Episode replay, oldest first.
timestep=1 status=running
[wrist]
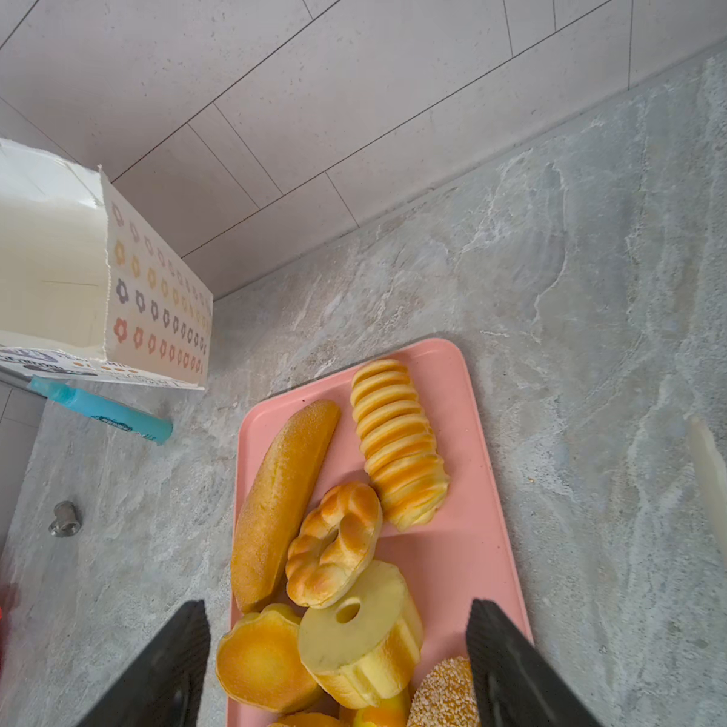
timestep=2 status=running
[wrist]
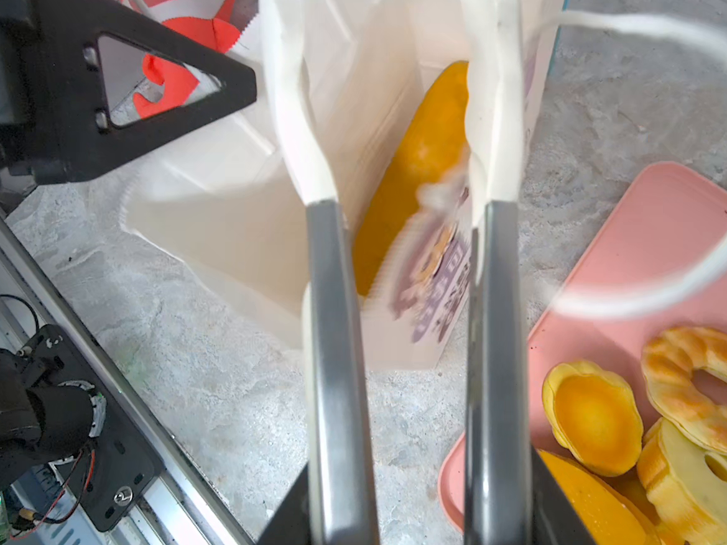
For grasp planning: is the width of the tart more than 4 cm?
yes

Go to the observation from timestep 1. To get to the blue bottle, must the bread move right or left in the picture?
left

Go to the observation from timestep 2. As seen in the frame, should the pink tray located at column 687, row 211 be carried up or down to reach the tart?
down

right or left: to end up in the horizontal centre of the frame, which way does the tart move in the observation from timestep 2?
left

